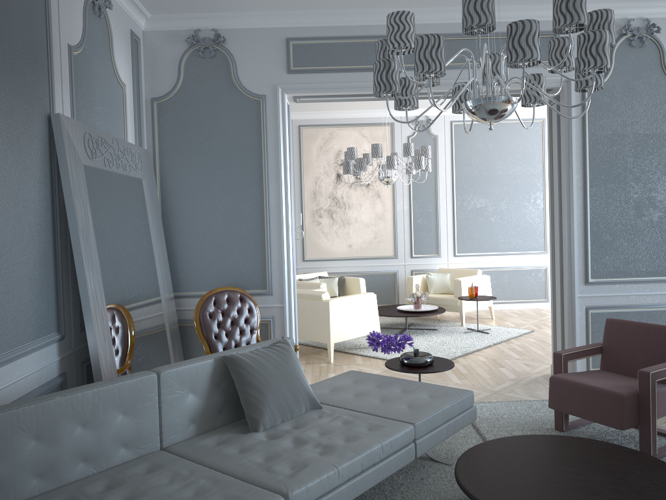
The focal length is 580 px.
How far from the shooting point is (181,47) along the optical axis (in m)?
4.13

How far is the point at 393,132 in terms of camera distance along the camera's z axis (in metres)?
7.79

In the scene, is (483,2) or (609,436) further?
(609,436)

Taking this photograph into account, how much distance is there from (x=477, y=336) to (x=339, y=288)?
1.90 m

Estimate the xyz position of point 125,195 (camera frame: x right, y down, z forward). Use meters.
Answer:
(-1.24, -0.26, 3.44)

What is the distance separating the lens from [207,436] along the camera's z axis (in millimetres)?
2415

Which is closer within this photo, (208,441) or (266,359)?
(208,441)

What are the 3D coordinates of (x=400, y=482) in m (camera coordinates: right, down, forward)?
(0.32, 1.15, 2.73)

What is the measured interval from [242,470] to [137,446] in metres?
0.46

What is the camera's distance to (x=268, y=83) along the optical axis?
163 inches

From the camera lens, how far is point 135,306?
3.32 meters

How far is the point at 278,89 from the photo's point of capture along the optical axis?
414 centimetres

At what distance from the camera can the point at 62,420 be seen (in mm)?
2006

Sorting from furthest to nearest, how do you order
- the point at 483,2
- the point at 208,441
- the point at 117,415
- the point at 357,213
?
the point at 357,213, the point at 208,441, the point at 117,415, the point at 483,2

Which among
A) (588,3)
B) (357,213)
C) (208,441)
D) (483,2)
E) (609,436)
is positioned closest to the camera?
(483,2)

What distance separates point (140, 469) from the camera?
2.12m

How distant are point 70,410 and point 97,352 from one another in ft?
2.20

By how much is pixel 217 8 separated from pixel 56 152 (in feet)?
6.00

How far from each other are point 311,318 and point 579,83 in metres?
3.44

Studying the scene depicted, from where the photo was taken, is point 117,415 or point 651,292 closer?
point 117,415

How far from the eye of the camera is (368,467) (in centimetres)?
222

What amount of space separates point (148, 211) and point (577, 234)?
120 inches

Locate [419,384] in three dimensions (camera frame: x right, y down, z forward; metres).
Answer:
(0.47, 0.78, 3.10)
